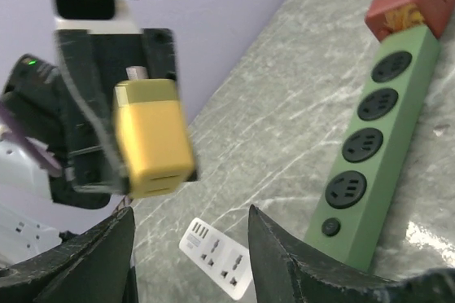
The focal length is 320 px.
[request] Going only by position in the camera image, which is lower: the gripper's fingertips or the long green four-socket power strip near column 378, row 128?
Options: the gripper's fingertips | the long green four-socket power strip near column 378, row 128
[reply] the gripper's fingertips
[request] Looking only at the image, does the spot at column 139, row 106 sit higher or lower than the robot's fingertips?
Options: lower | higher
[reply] higher
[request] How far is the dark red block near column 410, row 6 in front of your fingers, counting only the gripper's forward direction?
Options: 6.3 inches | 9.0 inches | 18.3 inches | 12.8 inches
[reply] 9.0 inches
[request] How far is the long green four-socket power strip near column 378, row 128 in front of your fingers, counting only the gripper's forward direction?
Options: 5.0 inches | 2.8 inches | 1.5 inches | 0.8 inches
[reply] 5.0 inches
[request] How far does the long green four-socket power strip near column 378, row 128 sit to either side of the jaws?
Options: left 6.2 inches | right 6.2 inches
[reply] right 6.2 inches
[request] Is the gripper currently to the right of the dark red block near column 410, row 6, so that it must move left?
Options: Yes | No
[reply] No
